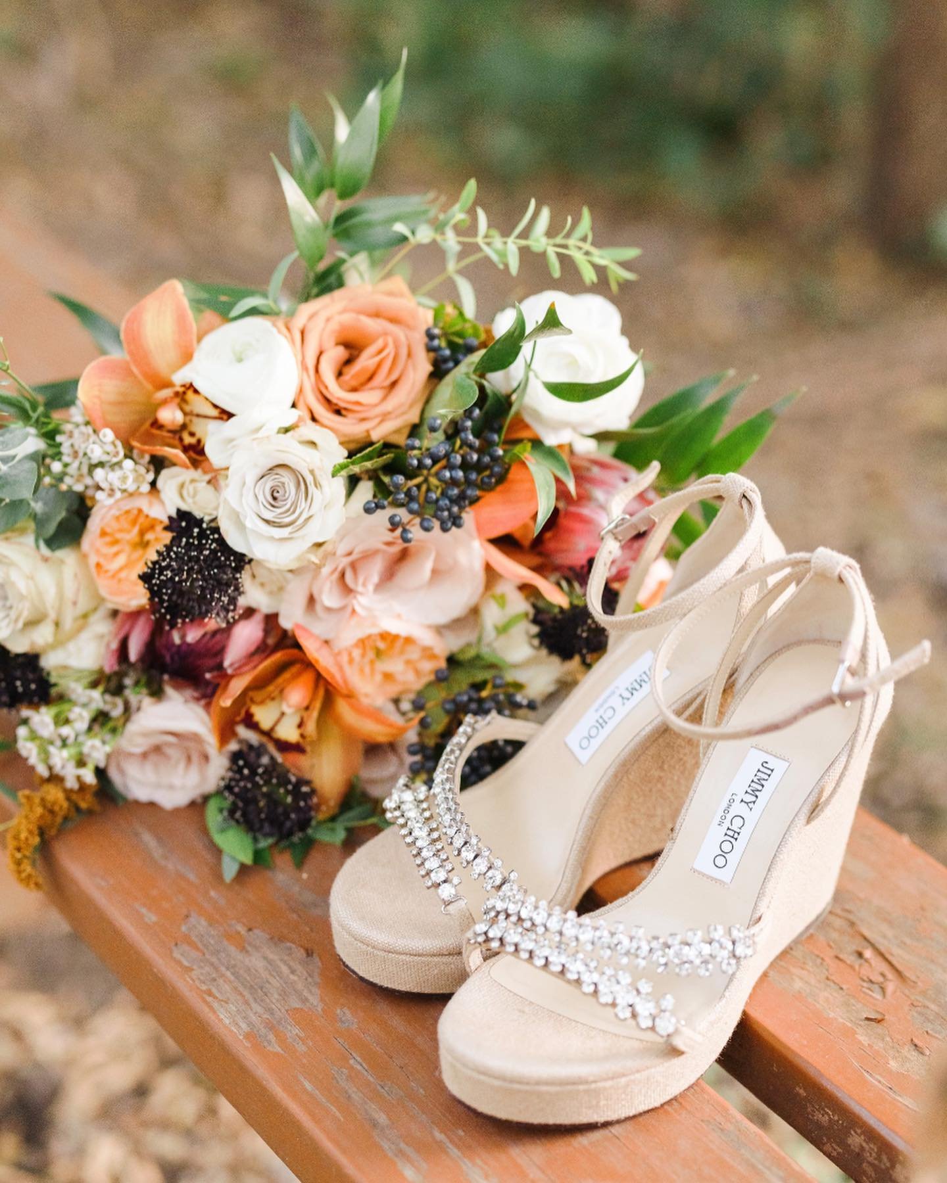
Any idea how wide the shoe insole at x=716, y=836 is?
0.07 m.

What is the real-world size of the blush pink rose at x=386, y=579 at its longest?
0.08 m.

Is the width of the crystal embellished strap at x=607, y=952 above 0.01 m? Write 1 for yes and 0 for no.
1

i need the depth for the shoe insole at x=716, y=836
0.59 m.

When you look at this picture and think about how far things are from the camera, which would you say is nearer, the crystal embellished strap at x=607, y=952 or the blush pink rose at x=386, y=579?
The crystal embellished strap.

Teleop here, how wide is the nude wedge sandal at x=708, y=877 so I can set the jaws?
0.10 m.

